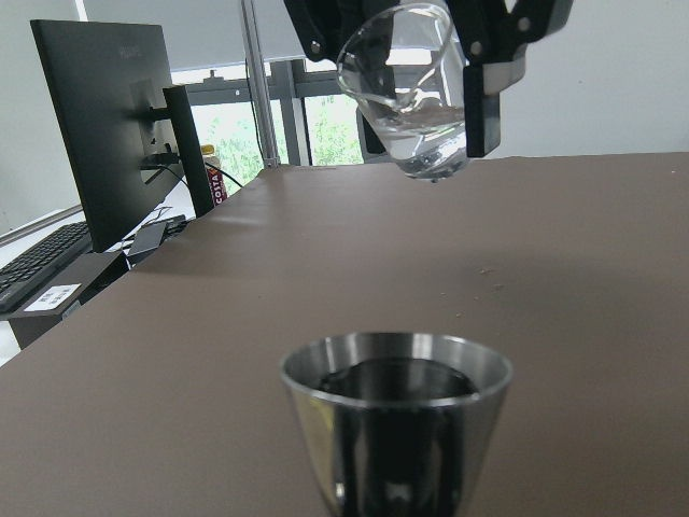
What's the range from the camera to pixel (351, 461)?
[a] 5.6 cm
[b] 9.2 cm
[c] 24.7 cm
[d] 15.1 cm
[b] 9.2 cm
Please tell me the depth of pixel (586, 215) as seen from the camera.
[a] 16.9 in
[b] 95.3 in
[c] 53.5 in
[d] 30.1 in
[d] 30.1 in
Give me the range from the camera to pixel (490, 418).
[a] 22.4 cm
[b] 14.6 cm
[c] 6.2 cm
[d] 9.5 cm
[d] 9.5 cm
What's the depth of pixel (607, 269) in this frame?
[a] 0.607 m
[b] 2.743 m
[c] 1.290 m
[a] 0.607 m
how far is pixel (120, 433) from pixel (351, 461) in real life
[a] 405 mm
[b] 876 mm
[a] 405 mm
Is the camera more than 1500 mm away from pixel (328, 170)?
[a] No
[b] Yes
[a] No
